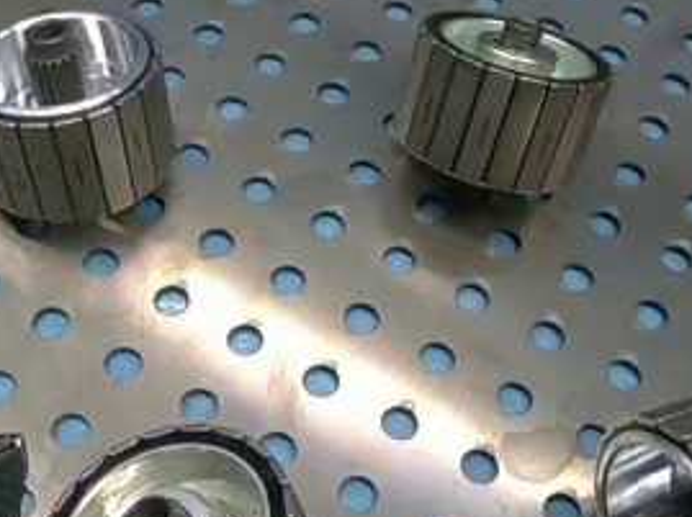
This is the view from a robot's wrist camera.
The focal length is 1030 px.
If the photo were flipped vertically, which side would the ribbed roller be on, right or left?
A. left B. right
B
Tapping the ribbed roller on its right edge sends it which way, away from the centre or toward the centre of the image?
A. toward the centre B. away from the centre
A
